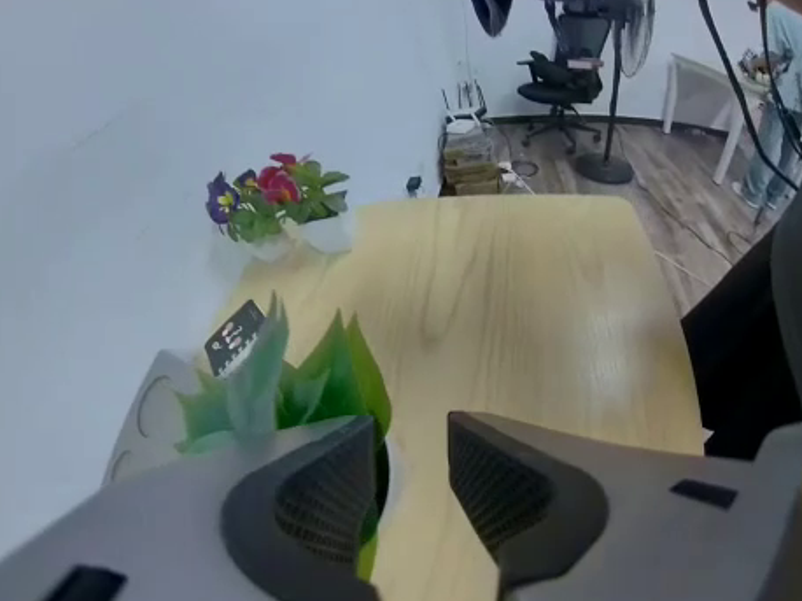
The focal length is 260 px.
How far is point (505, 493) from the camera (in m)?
0.061
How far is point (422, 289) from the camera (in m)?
0.313
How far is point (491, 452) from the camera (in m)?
0.068
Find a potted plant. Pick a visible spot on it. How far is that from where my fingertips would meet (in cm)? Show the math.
Where the fingertips would meet: at (426, 409), depth: about 11.0 cm
Potted plant: at (324, 219), depth: about 33.6 cm
Forward = object depth - fingertip depth = 33.6 - 11.0 = 22.6 cm
Right of the fingertips: about -11.9 cm
Down from the fingertips: about -14.4 cm
Distance = sqrt(forward^2 + right^2 + down^2) = sqrt(22.6^2 + (-11.9)^2 + (-14.4)^2) = 29.3 cm
